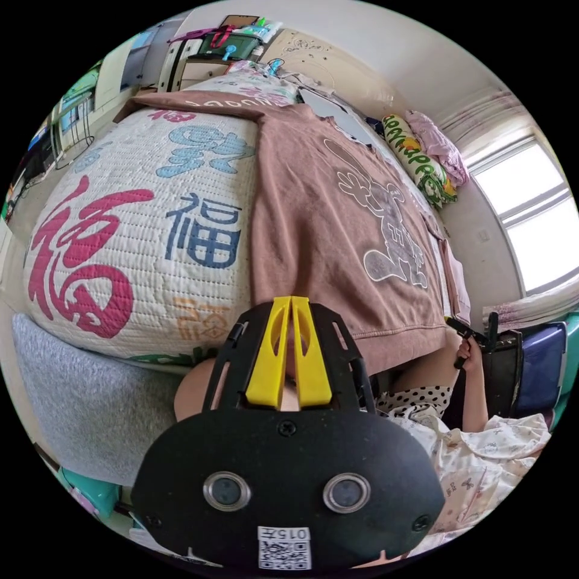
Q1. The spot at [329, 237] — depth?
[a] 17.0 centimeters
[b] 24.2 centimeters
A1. b

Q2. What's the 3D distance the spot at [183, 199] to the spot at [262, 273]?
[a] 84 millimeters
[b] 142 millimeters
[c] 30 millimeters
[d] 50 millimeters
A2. b

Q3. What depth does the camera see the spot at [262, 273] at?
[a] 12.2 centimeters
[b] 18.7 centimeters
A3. b

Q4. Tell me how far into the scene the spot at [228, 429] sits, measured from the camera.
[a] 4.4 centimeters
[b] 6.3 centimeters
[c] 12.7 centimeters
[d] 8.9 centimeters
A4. a

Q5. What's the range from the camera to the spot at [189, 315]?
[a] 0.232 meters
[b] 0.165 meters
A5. b

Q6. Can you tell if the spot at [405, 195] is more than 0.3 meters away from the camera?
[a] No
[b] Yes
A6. b

